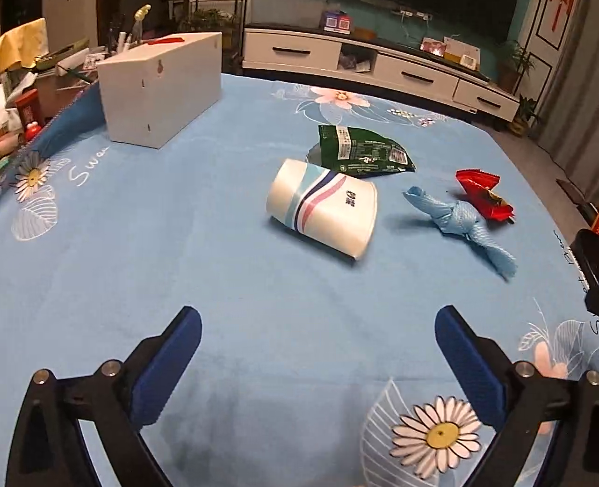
Question: Work out how far the tablecloth at x=142, y=255 is from the spot at x=191, y=10. Answer in inches.
Answer: 85.9

Question: For this photo, is the spot at x=454, y=271 or the spot at x=466, y=45 closer to the camera?
Answer: spot at x=454, y=271

Question: Out of the spot at x=260, y=308 and the spot at x=541, y=91, which one is the farther away?
Answer: spot at x=541, y=91

Question: Give me the range from the camera to the tablecloth at x=142, y=255. Answer in inches.
Answer: 8.4

Question: Calculate the distance from the spot at x=357, y=396 to the spot at x=260, y=308. Answer in inches.
Answer: 3.5

Question: Has the spot at x=381, y=72 got more than 44 in of space between it and the camera?
Answer: Yes

